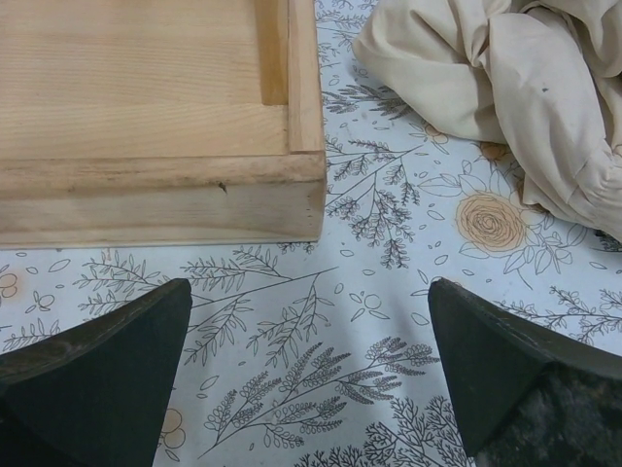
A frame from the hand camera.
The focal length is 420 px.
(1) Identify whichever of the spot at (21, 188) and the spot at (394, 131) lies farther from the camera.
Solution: spot at (394, 131)
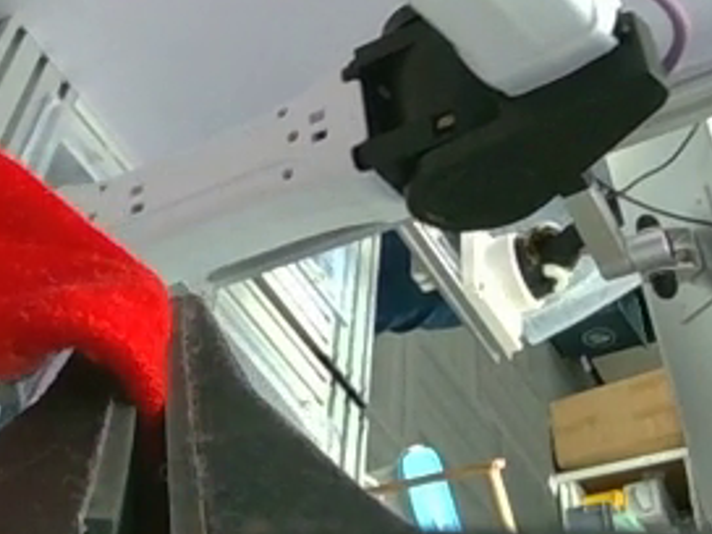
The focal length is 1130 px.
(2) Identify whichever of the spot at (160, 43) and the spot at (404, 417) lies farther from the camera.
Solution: spot at (404, 417)
